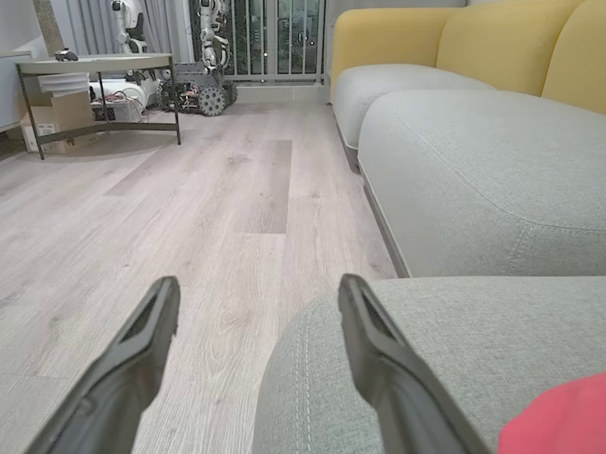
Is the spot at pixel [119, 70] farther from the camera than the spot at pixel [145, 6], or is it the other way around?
spot at pixel [145, 6]
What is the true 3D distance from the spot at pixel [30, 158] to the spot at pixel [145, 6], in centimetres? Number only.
192
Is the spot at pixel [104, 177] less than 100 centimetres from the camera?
no
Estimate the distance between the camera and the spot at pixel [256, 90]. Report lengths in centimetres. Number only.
357
